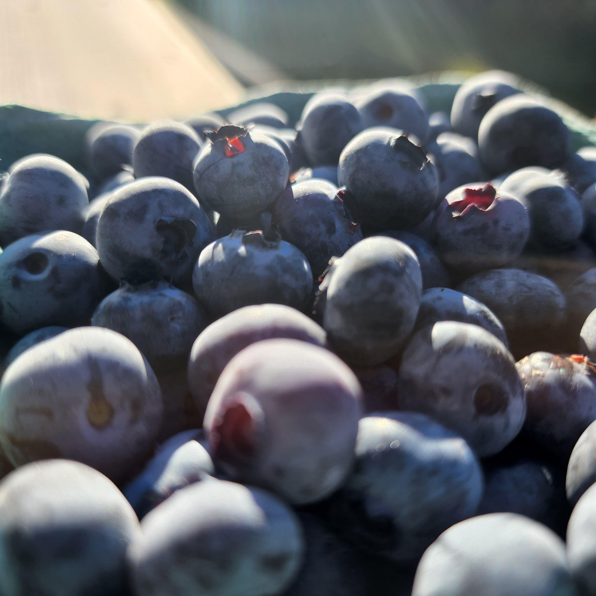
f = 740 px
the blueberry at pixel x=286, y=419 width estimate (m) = 0.015
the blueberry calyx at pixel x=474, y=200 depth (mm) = 108
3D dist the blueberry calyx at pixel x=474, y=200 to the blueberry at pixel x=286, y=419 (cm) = 5.5
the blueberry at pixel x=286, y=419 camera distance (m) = 0.067
